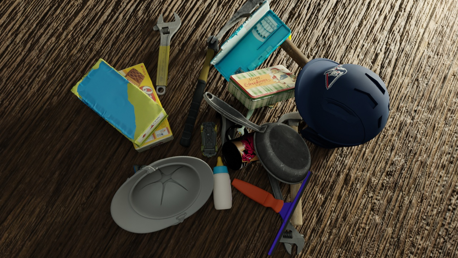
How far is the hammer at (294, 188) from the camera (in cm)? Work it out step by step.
Edge pixels: (291, 112), (293, 225)
Actual size across the line of sight ≈ 32.9 cm
Size in the image = √((293 − 291)² + (225 − 112)²) = 113 px
Focal length ≈ 330 px
Distance = focal length × actual size ÷ size in the image = 330 × 32.9 ÷ 113 = 96.1 cm
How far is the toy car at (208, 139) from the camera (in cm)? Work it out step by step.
Edge pixels: (208, 121), (209, 157)
Actual size across the line of sight ≈ 10.3 cm
Size in the image = √((209 − 208)² + (157 − 121)²) = 36 px
Distance = focal length × actual size ÷ size in the image = 330 × 10.3 ÷ 36 = 94.4 cm
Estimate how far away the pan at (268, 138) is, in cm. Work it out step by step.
Edge pixels: (209, 92), (289, 183)
Actual size across the line of sight ≈ 32.6 cm
Size in the image = √((289 − 209)² + (183 − 92)²) = 121 px
Distance = focal length × actual size ÷ size in the image = 330 × 32.6 ÷ 121 = 88.9 cm
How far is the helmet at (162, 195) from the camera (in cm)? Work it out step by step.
Edge pixels: (112, 218), (211, 169)
Actual size across the line of sight ≈ 29.3 cm
Size in the image = √((211 − 112)² + (218 − 169)²) = 110 px
Distance = focal length × actual size ÷ size in the image = 330 × 29.3 ÷ 110 = 87.9 cm
